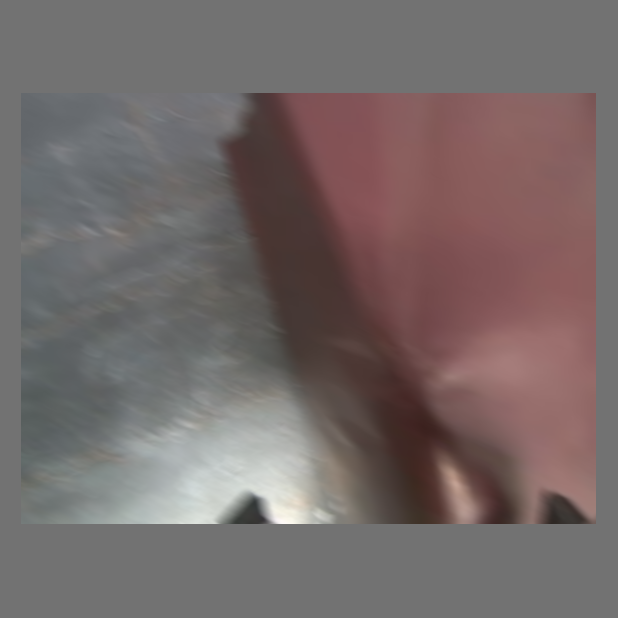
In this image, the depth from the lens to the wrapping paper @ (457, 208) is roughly 9cm.
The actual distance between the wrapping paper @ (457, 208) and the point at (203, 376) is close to 10cm.
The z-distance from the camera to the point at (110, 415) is 14cm.
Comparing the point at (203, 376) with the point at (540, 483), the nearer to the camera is the point at (540, 483).
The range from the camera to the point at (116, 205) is 13cm.
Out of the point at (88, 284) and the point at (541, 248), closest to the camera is the point at (541, 248).
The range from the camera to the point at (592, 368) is 10cm.
